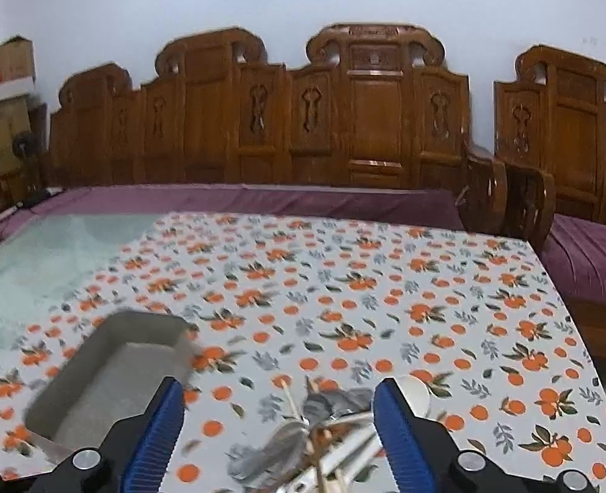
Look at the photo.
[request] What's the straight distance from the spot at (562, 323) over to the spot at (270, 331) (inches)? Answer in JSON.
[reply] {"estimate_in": 17.3}
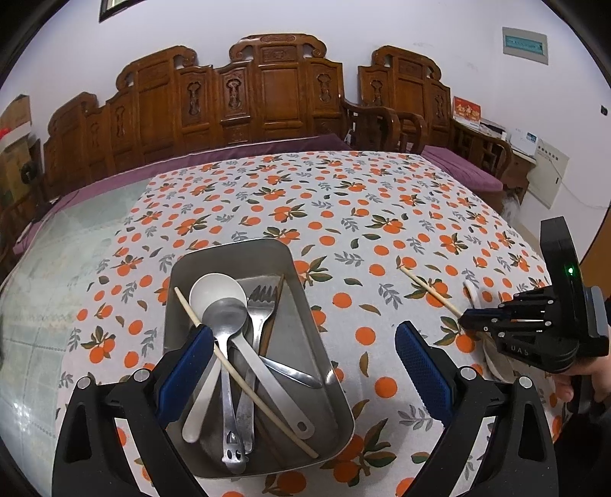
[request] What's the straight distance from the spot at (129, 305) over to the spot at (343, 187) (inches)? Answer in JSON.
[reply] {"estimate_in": 16.7}
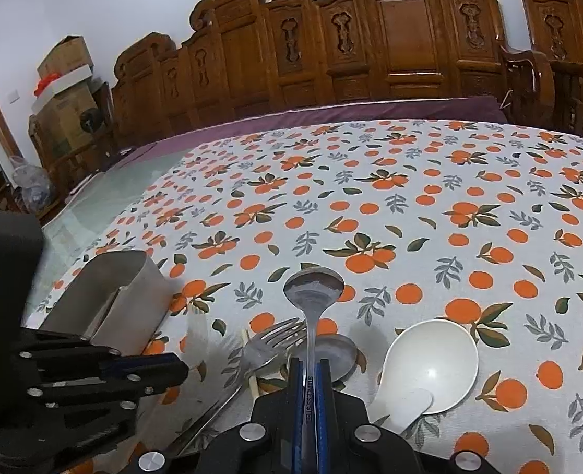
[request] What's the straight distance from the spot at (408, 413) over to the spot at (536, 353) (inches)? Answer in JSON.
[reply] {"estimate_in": 4.0}
